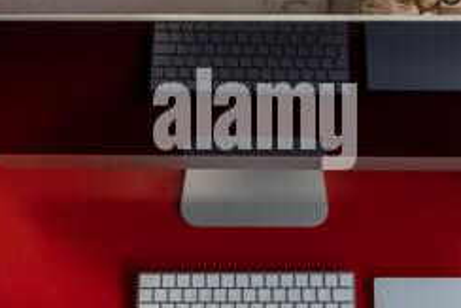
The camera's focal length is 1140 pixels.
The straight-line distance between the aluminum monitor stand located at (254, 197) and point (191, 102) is 27 centimeters.
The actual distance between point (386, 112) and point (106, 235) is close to 42 centimeters.
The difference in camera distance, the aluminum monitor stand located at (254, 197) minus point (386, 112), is 20 centimeters.
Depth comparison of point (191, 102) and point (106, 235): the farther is point (106, 235).
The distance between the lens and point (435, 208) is 146 centimeters.
